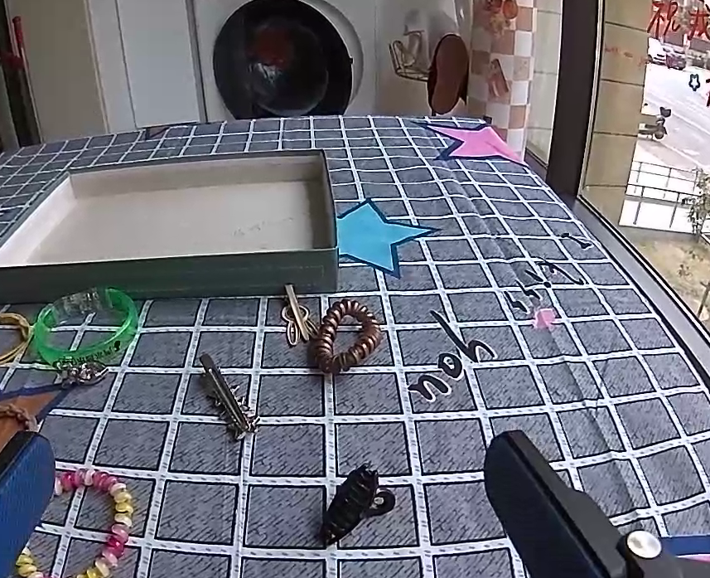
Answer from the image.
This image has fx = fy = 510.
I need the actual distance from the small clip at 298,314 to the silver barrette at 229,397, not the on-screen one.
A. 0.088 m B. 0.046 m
A. 0.088 m
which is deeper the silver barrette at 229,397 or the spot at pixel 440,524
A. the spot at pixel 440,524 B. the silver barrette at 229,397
B. the silver barrette at 229,397
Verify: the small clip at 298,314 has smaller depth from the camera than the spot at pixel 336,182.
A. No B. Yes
B. Yes
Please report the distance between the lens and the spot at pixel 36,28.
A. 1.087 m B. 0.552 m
A. 1.087 m
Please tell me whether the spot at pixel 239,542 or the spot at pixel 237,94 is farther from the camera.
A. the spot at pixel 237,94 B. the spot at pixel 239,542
A. the spot at pixel 237,94
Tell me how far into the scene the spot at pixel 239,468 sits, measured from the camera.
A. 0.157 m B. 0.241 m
B. 0.241 m
